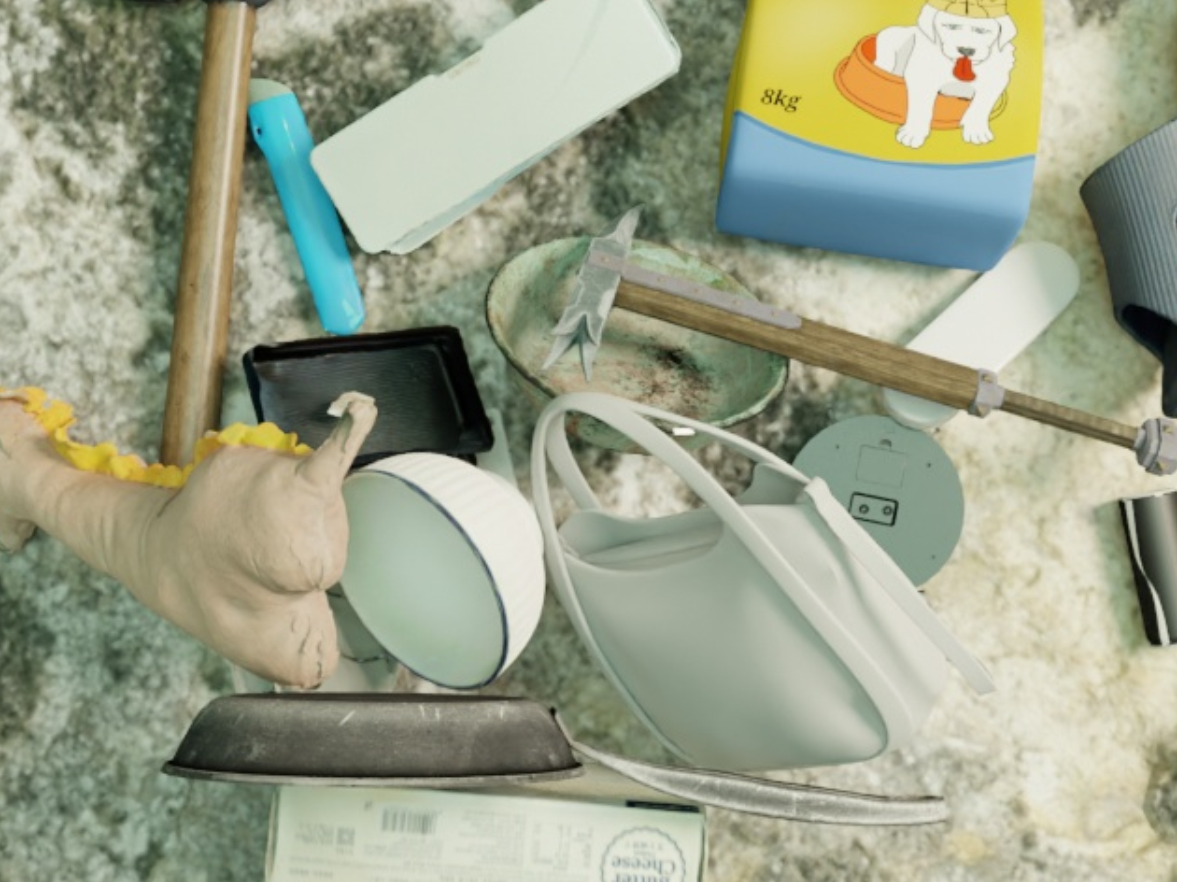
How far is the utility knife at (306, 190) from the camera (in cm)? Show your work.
Edge pixels: (261, 79), (354, 332)
True size across the line of sight ≈ 14.6 cm
Size in pixels = √((354 - 261)² + (332 - 79)²) = 270 px
Focal length ≈ 1710 px
Depth = focal length · true size / size in pixels = 1710 · 14.6 / 270 = 92.5 cm
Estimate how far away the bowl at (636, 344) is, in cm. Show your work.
Edge pixels: (504, 359), (786, 359)
True size across the line of sight ≈ 14.4 cm
Size in pixels = 786 - 504 = 282 px
Depth = focal length · true size / size in pixels = 1710 · 14.4 / 282 = 87.3 cm
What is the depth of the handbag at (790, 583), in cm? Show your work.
Edge pixels: (556, 399), (872, 758)
True size across the line of sight ≈ 22.7 cm
Size in pixels = √((872 - 556)² + (758 - 399)²) = 478 px
Depth = focal length · true size / size in pixels = 1710 · 22.7 / 478 = 81.2 cm
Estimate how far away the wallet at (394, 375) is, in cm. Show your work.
Edge pixels: (254, 412), (478, 389)
True size across the line of sight ≈ 11.6 cm
Size in pixels = √((478 - 254)² + (412 - 389)²) = 225 px
Depth = focal length · true size / size in pixels = 1710 · 11.6 / 225 = 88.2 cm
